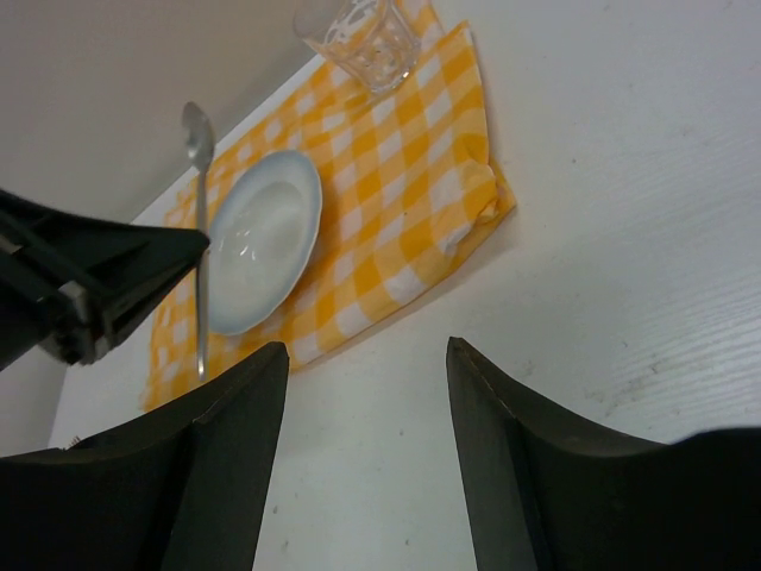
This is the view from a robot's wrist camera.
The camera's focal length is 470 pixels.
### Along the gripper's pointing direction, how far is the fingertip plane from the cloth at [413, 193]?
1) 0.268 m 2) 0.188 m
2

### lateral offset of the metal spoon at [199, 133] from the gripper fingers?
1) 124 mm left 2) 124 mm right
1

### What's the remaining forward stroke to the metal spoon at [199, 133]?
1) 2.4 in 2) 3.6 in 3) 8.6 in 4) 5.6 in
3

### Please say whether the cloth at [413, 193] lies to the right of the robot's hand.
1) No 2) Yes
2

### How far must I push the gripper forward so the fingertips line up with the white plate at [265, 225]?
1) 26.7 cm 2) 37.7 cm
1

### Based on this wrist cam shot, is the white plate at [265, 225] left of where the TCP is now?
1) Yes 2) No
1

